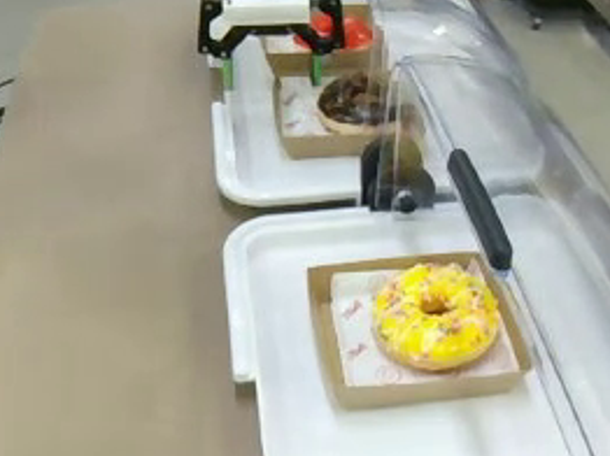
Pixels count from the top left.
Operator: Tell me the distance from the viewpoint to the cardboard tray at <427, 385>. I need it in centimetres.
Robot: 57.2 cm from the camera.
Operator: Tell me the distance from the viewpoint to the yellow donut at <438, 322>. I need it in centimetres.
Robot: 59.9 cm from the camera.
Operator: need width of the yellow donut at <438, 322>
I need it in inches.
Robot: About 3.7 in across.
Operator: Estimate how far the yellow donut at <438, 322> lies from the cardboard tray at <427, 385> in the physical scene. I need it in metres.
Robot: Close to 0.053 m.
